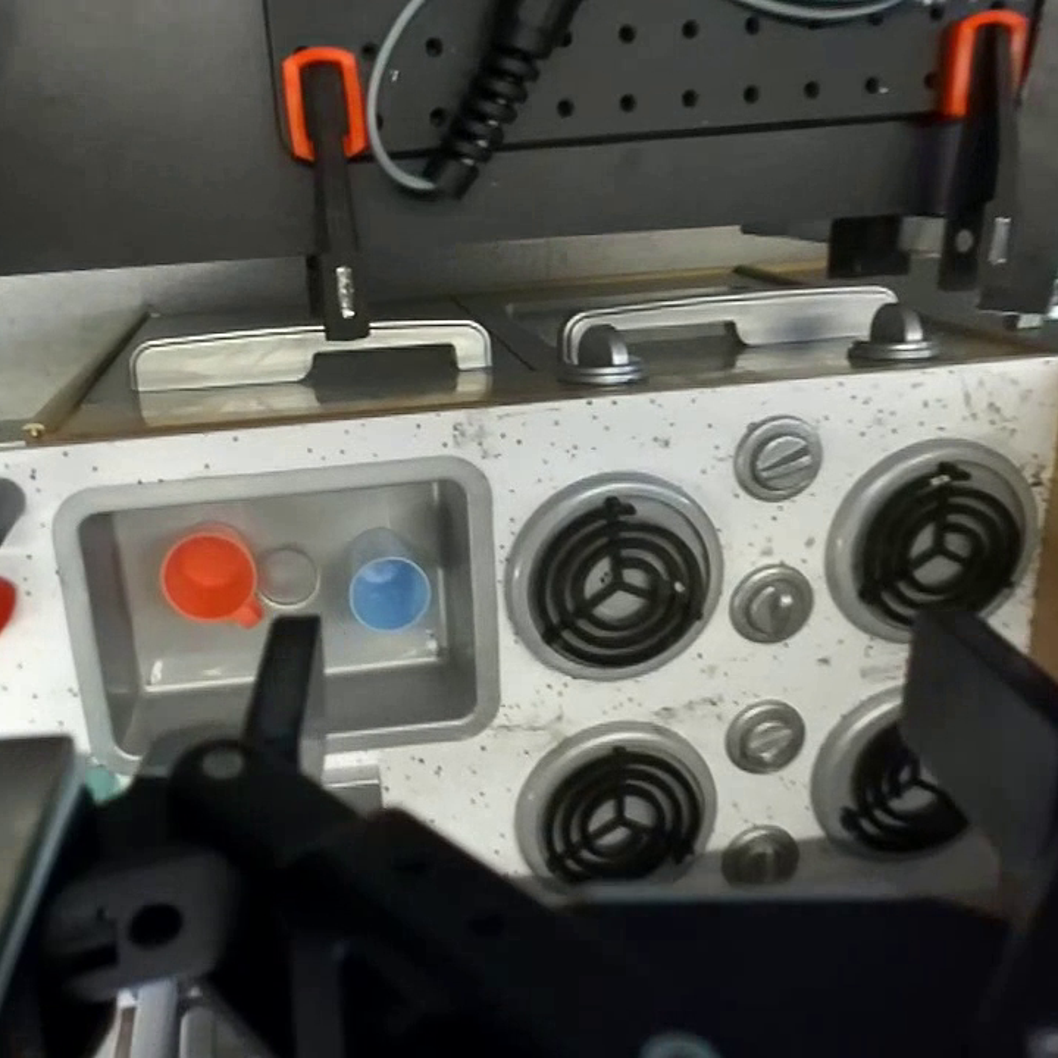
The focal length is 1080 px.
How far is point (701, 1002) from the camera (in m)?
0.073
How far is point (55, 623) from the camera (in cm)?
62.4
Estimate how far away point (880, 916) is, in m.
0.093
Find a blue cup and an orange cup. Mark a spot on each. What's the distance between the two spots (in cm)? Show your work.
Blue cup: pixel (388, 589), depth ≈ 68.1 cm
Orange cup: pixel (206, 560), depth ≈ 66.0 cm
Offset in the image plane ≈ 11.2 cm
Depth offset = 68.1 − 66.0 = 2.1 cm
Distance = √(offset in the image plane² + depth offset²) = √(11.2² + 2.1²) = 11.4 cm
